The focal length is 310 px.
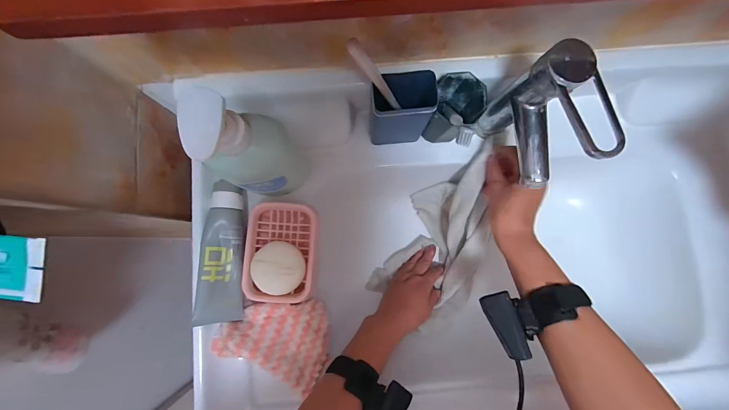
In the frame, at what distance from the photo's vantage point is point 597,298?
48.3cm

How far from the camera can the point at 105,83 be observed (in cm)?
33.6

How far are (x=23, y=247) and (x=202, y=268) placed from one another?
161 mm

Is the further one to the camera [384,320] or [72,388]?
[72,388]

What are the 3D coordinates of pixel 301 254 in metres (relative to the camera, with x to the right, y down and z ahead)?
(-0.078, 0.061, 0.380)

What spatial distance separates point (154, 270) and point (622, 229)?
82.9cm

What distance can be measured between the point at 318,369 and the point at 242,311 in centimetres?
12.0

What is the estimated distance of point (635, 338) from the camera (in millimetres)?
446

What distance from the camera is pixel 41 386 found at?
16.77 inches

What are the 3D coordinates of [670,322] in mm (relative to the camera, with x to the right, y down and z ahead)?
(427, 165, 430)

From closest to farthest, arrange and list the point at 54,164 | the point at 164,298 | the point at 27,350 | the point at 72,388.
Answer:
the point at 54,164
the point at 27,350
the point at 72,388
the point at 164,298

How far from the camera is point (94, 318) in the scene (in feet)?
1.583

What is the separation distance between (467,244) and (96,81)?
0.507 metres

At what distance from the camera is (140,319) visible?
589mm

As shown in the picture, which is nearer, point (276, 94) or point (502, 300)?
point (502, 300)

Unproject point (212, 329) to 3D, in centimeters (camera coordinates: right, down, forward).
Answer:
(-18.6, 15.2, 37.6)

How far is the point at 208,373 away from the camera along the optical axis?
14.22 inches

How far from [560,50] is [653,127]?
0.955ft

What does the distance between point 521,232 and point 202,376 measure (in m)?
0.410

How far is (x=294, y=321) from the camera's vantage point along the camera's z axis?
39.5 centimetres

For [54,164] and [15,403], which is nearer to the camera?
[54,164]

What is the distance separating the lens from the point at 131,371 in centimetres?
58.7

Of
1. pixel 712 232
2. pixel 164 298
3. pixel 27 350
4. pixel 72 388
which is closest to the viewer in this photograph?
pixel 27 350
